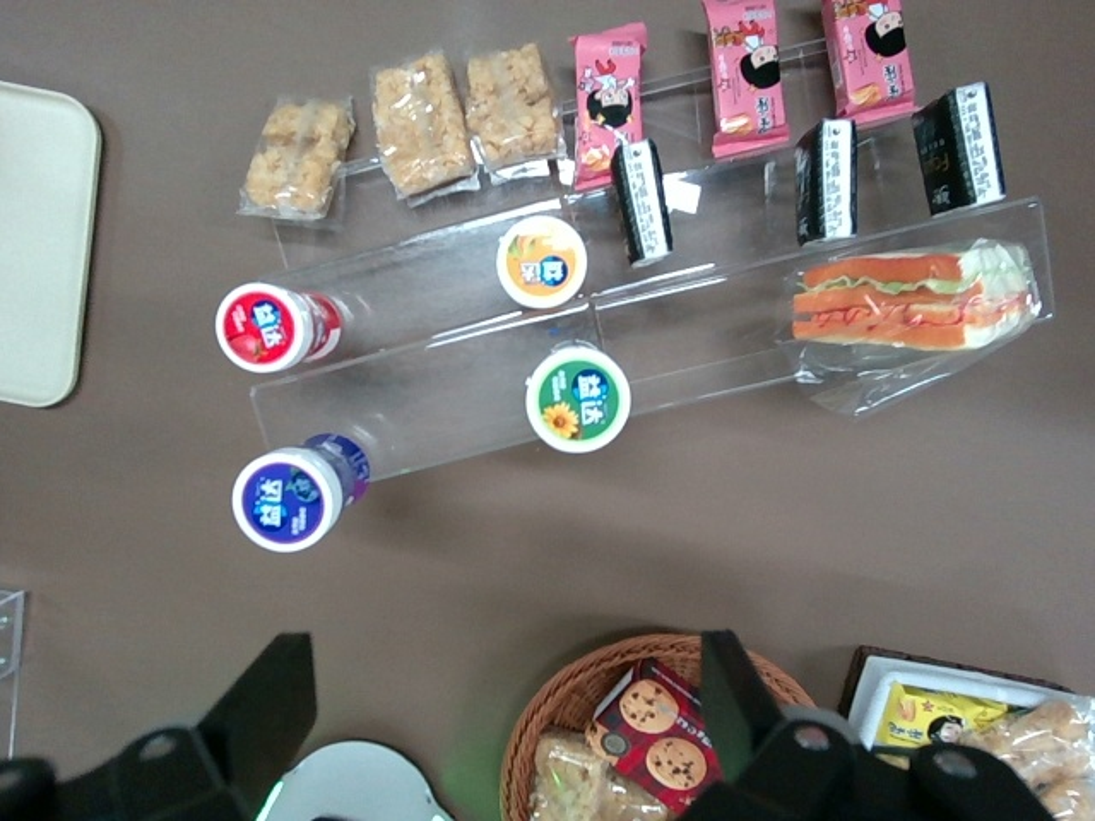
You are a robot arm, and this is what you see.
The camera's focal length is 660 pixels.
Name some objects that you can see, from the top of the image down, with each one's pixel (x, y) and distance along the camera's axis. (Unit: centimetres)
- pink snack package: [608, 64], 48.0 cm
- pink snack package: [873, 79], 48.1 cm
- pink snack package: [746, 89], 48.1 cm
- black wrapped snack: [957, 142], 41.4 cm
- white tray: [50, 146], 55.3 cm
- black wrapped snack: [827, 156], 41.3 cm
- black wrapped snack: [635, 168], 41.4 cm
- white lid container: [541, 260], 39.7 cm
- clear plastic tray: [402, 274], 56.3 cm
- wrapped sandwich: [979, 295], 31.5 cm
- white lid container: [260, 327], 40.2 cm
- white lid container: [577, 401], 34.3 cm
- white lid container: [286, 500], 35.1 cm
- white tray: [878, 674], 58.0 cm
- brown wicker basket: [570, 698], 57.0 cm
- yellow snack package: [912, 717], 57.2 cm
- red cookie box: [649, 727], 52.1 cm

